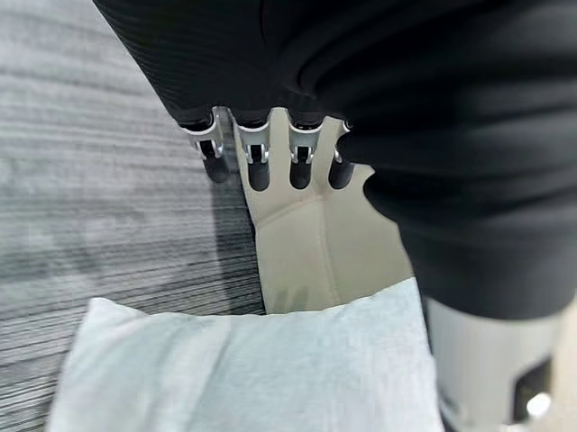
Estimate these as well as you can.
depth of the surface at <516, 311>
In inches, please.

About 2.7 in.

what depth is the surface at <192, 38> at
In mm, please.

About 68 mm.

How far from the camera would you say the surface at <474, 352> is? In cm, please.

About 7.9 cm.

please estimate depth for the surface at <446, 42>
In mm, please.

About 46 mm.

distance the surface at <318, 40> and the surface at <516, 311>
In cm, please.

About 7.6 cm.

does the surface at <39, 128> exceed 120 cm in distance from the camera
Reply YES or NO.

NO.

